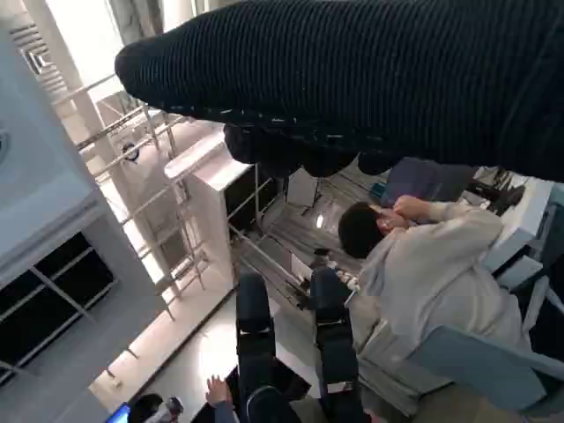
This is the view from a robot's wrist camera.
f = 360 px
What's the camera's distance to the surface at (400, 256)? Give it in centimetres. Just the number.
105.5
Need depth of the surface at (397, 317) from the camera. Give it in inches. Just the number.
42.8
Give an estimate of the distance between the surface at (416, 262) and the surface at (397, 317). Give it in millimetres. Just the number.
187
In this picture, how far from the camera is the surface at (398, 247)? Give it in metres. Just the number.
1.065
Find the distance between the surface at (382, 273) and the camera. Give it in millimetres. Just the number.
1095
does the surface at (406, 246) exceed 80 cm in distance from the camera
Yes.
